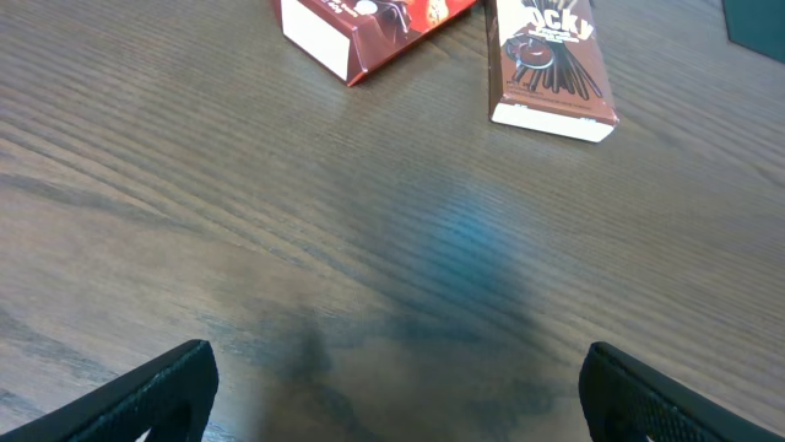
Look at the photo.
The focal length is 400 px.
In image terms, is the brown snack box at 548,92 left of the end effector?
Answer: No.
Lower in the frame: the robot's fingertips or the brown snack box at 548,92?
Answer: The robot's fingertips.
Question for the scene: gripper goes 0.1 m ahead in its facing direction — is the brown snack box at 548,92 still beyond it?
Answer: Yes.
